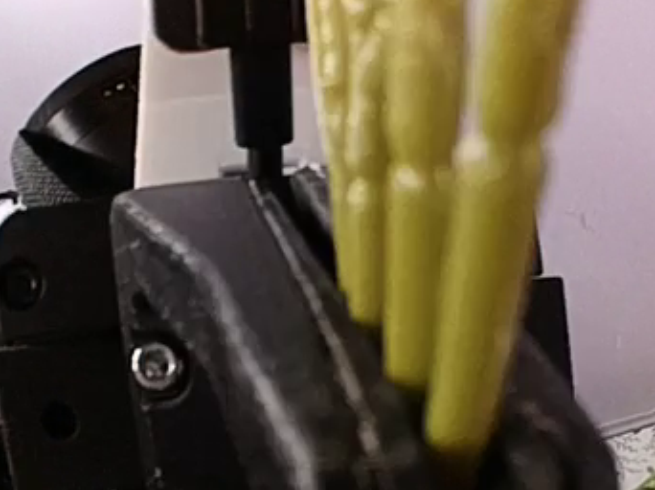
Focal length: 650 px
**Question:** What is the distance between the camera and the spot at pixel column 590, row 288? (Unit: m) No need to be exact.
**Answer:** 0.60

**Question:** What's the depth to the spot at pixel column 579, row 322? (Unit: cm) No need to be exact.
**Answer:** 61

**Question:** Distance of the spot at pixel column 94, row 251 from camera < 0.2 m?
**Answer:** yes

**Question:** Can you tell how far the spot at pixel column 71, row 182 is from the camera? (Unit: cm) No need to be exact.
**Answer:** 18

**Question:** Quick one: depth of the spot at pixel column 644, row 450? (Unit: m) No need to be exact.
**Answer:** 0.54

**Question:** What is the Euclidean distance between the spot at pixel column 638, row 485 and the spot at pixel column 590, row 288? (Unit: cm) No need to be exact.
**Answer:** 19

